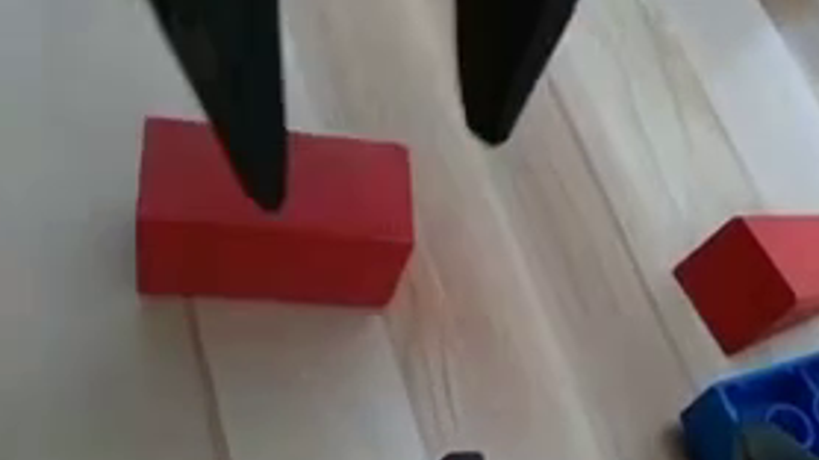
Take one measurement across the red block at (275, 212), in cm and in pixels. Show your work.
Physical size: about 5.8 cm
Edge pixels: (140, 205), (411, 221)
Size in pixels = sqrt((411 - 140)^2 + (221 - 205)^2) = 271 px
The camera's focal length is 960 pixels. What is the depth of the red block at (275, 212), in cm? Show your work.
Depth = focal length * physical size / size in pixels = 960 * 5.8 / 271 = 20.5 cm
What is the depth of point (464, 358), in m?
0.24
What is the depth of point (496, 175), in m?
0.27
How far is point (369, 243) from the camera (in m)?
0.22
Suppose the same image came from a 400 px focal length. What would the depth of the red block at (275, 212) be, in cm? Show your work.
Depth = focal length * physical size / size in pixels = 400 * 5.8 / 271 = 8.6 cm
